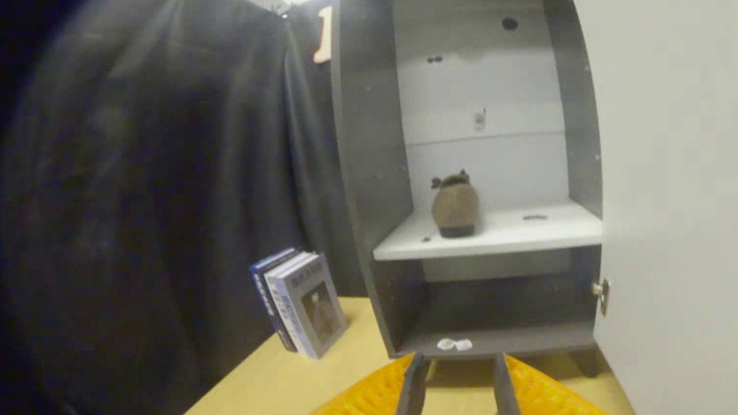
In this image, the table at column 309, row 374 is behind point column 669, row 286 by roughly 45cm.
The photo places the shoe cabinet at column 466, row 159 at a depth of 65cm.
Seen from the camera, of point column 491, row 267 and point column 384, row 297 the further one is point column 491, row 267.
Point column 508, row 29 has a depth from the camera of 56cm.
The photo places point column 595, row 276 at a depth of 39cm.
The camera is separated from point column 234, row 82 by 90cm.
The Euclidean distance from the table at column 309, row 374 to the shoe cabinet at column 466, row 159 measures 65cm.
